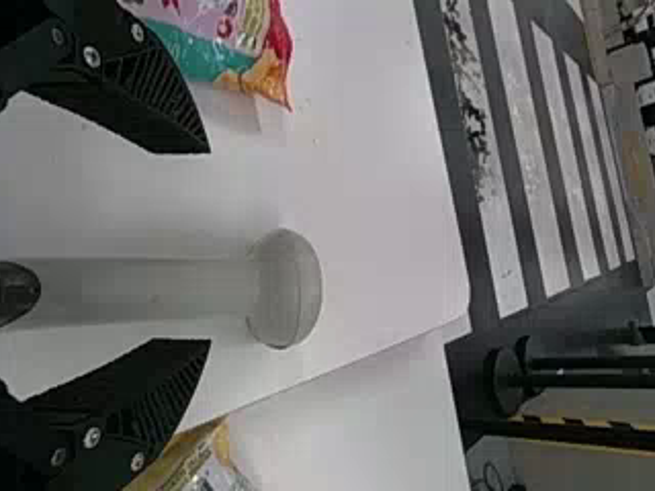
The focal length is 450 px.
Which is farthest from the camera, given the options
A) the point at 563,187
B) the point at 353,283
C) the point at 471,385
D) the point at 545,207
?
the point at 563,187

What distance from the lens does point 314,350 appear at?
1.114ft

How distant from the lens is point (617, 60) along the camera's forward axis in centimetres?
554.5

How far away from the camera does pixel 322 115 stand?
1.320 feet

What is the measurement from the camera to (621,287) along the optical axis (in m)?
4.274

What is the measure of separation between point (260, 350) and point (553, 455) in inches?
83.51

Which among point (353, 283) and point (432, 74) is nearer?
point (353, 283)

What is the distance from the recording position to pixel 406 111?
19.87 inches

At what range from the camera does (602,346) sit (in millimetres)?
3430

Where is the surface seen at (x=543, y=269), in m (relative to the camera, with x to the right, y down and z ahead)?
(1.412, 0.154, 2.809)

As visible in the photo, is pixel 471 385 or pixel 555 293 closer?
pixel 471 385

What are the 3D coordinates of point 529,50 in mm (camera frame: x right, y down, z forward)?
(1730, -1682, 3676)

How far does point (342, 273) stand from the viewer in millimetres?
378

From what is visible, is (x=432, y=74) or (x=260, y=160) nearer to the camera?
(x=260, y=160)

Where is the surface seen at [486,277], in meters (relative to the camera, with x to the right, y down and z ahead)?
(0.808, 0.161, 2.214)

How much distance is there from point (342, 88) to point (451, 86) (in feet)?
7.202

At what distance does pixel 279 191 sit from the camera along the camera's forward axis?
34.8 centimetres

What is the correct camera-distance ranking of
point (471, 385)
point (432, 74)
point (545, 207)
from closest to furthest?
point (471, 385) → point (432, 74) → point (545, 207)

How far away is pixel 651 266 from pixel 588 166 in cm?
227.2

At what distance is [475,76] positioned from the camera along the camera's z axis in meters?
2.691

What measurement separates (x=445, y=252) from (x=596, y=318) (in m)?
3.658

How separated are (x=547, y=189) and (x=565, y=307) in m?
0.895

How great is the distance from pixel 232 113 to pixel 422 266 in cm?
24.7
